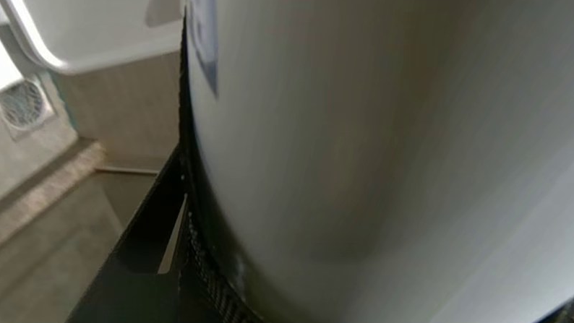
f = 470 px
(1) Assess if the spot at pixel (x=6, y=204) is at a larger distance from the camera than the spot at pixel (x=74, y=228).
Solution: no
(2) What's the depth to the spot at pixel (x=16, y=175)?
Solution: 31.8 inches
(3) Can you tell me which is farther away, the spot at pixel (x=87, y=244) or the spot at pixel (x=87, y=56)?
Solution: the spot at pixel (x=87, y=244)
(4) The spot at pixel (x=125, y=199): less than 61 inches from camera?
Solution: yes
(5) What's the z-distance of the spot at pixel (x=46, y=256) from the camera?
Solution: 32.4 inches
